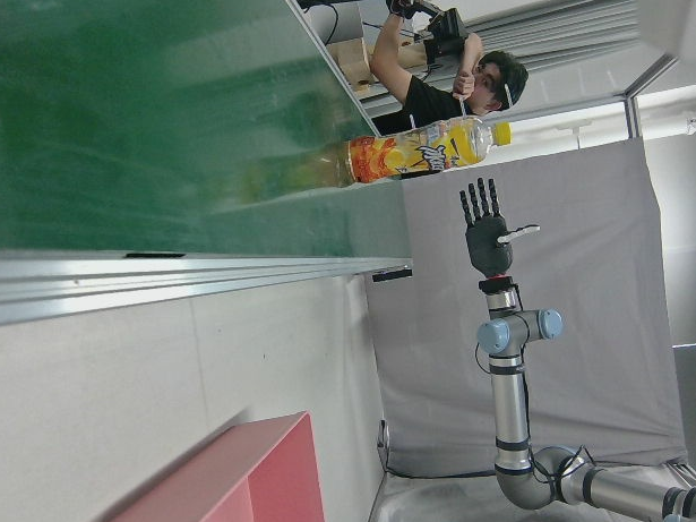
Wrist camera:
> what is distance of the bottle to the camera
28.5 inches.
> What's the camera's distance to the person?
79.4 inches.
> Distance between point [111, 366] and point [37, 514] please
5.4 inches.
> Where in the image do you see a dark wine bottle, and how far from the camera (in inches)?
Not in the image.
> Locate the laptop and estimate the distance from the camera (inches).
Laptop not visible.
